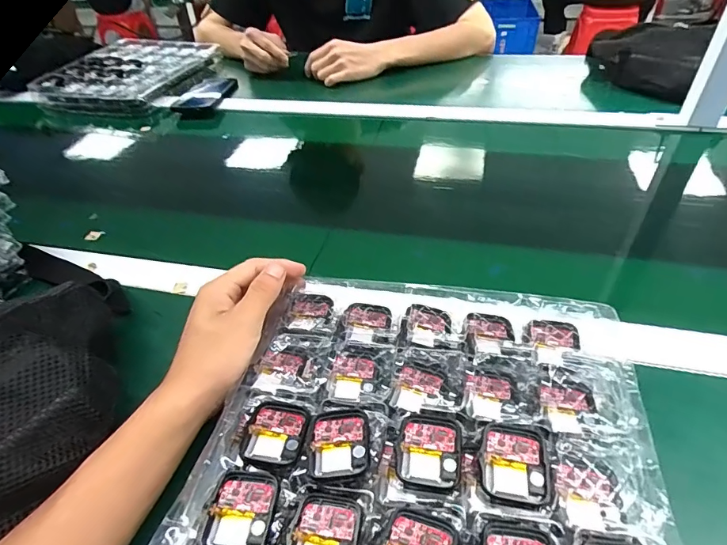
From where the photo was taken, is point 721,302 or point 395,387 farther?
point 721,302

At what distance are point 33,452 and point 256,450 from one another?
0.476ft

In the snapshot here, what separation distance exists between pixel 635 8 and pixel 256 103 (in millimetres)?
2315

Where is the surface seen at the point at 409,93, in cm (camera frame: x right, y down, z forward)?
(9.8, -38.1, 94.3)

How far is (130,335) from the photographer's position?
1.288 ft

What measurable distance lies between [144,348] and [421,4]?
0.944 meters

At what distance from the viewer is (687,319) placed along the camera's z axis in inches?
30.41

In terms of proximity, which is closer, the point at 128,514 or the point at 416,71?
the point at 128,514

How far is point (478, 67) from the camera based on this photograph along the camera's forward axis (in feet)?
3.252

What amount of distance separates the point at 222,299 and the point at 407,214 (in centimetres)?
106.1

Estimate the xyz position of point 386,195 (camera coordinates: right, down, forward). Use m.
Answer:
(0.068, -0.224, 1.295)

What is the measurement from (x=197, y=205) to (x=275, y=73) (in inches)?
15.13

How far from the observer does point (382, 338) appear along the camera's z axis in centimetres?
34.7

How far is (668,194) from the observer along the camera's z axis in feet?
2.337

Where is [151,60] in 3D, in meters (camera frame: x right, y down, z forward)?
(-0.444, -0.445, 0.923)

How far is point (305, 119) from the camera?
1056 millimetres

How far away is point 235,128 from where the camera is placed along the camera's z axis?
86.9 centimetres

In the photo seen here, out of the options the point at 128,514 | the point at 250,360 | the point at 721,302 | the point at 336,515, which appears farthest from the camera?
the point at 721,302

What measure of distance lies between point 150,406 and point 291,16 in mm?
1030

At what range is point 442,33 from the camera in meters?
0.906

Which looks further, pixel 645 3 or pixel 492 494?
pixel 645 3

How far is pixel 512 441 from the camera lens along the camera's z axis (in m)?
0.268

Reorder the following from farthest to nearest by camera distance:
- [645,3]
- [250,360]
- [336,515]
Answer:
[645,3], [250,360], [336,515]
